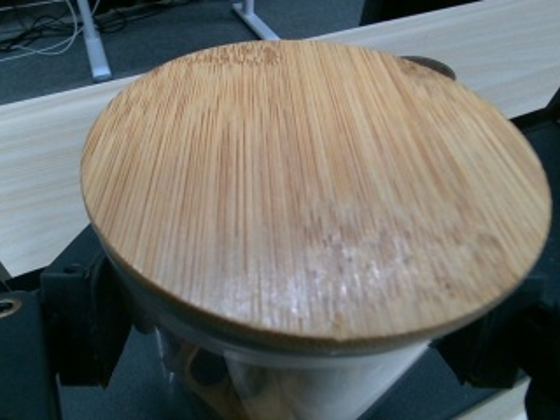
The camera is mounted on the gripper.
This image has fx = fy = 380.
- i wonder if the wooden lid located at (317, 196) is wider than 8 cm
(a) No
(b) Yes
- (a)
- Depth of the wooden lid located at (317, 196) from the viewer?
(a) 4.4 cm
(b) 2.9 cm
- (a)
